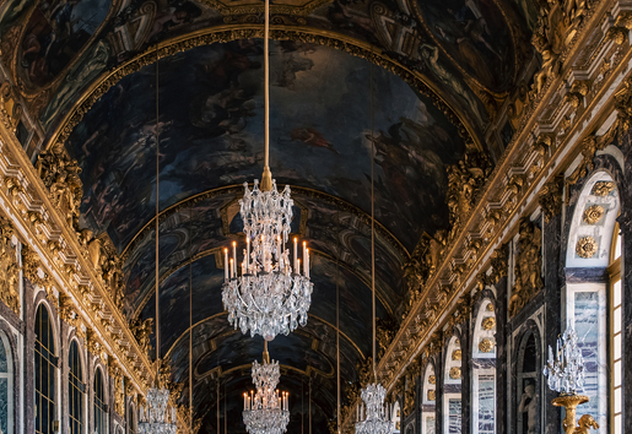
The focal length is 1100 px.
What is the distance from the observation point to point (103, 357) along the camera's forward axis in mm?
29367

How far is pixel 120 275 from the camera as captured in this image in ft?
100

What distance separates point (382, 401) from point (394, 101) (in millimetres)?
6371

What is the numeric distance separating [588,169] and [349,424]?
3489cm

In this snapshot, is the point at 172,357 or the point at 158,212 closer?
the point at 158,212

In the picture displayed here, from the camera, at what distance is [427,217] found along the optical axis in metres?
27.0

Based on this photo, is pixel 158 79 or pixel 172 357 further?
pixel 172 357

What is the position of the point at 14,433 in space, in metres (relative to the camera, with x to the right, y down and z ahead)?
(-4.97, 3.56, 17.88)

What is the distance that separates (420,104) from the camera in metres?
23.0

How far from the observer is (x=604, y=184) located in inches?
594

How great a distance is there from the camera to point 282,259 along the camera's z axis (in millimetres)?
11803

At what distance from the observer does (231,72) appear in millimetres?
24235

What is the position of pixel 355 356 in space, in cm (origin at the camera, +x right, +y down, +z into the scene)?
(160, 569, 4515)

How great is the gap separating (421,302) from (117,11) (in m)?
12.4

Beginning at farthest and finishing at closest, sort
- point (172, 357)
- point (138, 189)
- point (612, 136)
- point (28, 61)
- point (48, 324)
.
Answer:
1. point (172, 357)
2. point (138, 189)
3. point (48, 324)
4. point (28, 61)
5. point (612, 136)

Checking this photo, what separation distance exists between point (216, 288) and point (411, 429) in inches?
461

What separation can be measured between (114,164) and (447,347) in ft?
29.3

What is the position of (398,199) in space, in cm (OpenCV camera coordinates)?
(208, -45, 2818)

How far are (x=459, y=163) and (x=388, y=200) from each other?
6628 mm

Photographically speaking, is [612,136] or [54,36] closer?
[612,136]

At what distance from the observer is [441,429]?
26.6 m

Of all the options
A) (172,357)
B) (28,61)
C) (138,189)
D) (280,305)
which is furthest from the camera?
(172,357)

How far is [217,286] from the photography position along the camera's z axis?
133 feet
